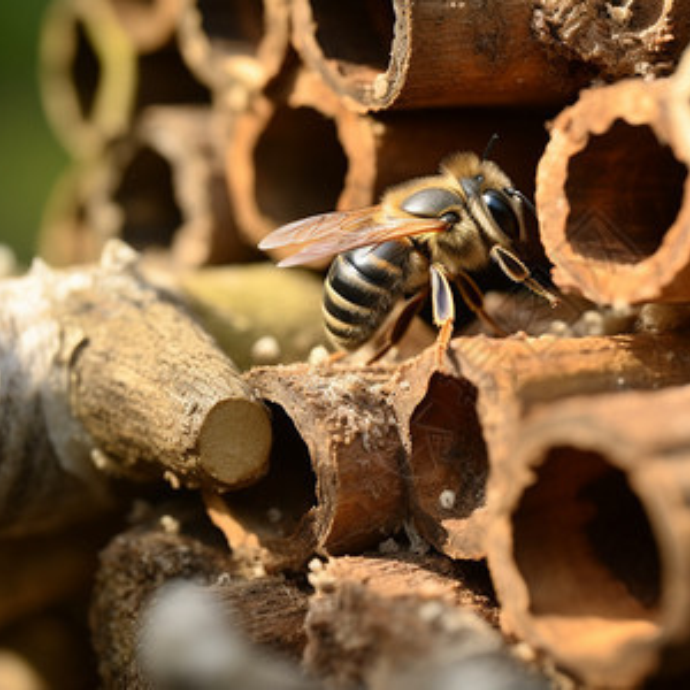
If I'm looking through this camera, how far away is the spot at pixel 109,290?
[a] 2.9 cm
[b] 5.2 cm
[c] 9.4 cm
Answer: c
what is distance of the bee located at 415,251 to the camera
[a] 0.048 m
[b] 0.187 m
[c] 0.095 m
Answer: c
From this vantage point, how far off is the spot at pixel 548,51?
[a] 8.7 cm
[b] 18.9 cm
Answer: a
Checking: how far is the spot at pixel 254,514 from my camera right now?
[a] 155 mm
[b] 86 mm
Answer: b
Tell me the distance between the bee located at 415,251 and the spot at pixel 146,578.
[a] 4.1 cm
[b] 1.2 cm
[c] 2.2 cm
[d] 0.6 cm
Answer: c
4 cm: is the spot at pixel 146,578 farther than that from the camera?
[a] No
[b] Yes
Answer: b
